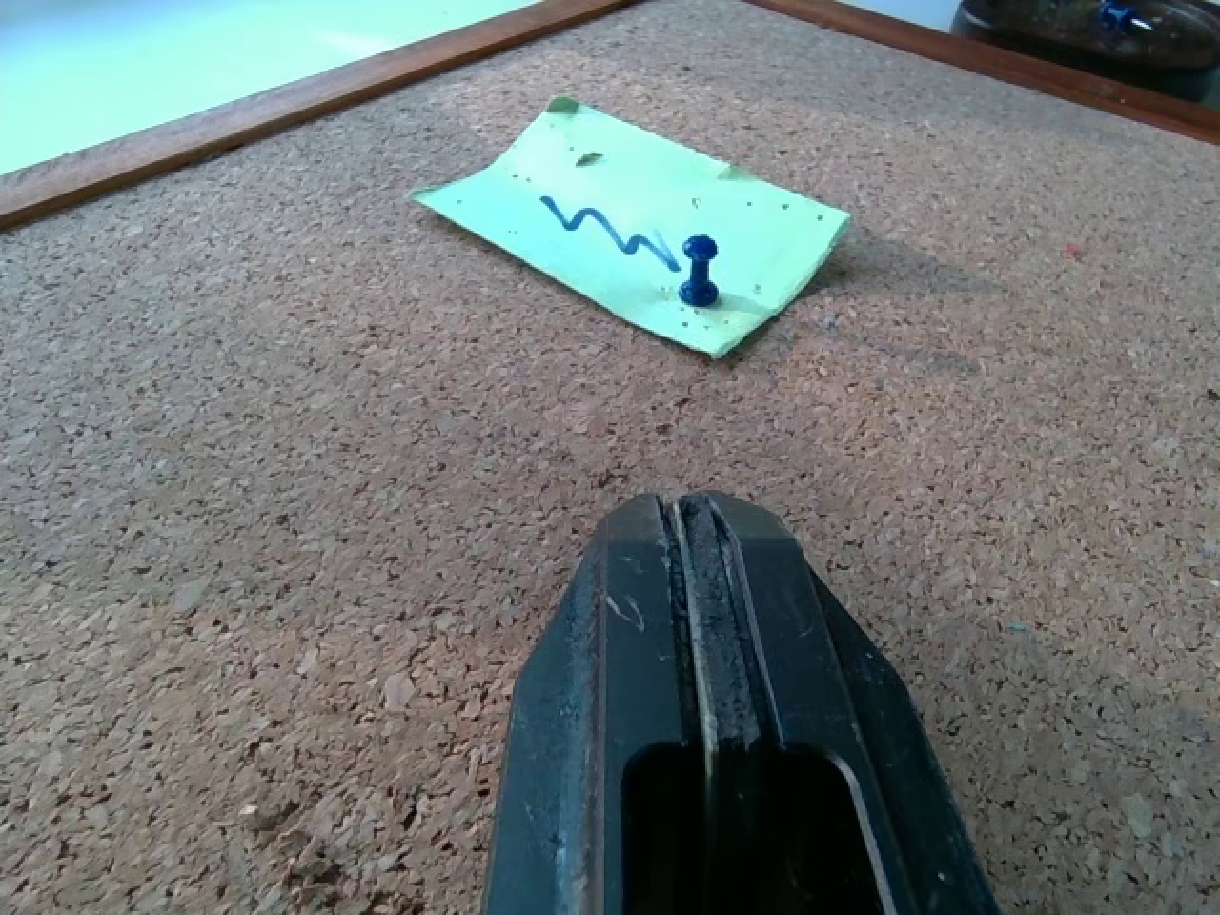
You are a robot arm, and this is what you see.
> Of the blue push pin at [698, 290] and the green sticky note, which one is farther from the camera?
green sticky note
